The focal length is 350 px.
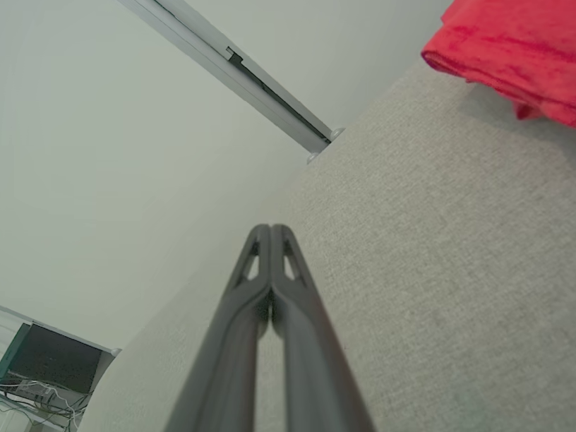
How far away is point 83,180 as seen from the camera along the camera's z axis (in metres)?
0.754

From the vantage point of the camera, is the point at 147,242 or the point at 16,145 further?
the point at 147,242

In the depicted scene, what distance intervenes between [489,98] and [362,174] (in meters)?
0.110

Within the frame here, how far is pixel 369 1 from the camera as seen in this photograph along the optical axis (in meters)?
0.579

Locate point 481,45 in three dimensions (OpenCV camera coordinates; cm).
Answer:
(10.7, -9.5, 19.3)

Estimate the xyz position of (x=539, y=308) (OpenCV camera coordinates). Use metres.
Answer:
(0.109, 0.040, 0.152)

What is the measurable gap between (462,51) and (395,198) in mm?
102

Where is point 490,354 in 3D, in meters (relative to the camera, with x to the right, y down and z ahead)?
(0.091, 0.062, 0.157)

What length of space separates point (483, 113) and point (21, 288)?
117.3cm

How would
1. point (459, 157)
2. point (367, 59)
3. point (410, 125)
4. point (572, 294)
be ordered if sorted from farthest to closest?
point (367, 59), point (410, 125), point (459, 157), point (572, 294)

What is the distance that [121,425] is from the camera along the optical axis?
0.422 m

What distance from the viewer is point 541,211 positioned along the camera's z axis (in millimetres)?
173

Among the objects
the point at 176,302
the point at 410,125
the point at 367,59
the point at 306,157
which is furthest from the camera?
the point at 306,157

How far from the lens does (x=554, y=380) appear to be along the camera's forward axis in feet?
0.445

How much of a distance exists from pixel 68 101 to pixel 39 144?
0.130 m

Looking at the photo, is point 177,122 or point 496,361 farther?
point 177,122

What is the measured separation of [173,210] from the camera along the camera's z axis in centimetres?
81.2

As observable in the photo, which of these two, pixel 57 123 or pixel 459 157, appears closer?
pixel 459 157

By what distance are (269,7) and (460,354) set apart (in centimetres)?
59.7

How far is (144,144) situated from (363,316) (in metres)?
0.639

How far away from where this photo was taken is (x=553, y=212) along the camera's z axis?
16.9 centimetres

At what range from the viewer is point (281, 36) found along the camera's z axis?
607 millimetres

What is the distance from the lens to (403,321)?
0.645 ft
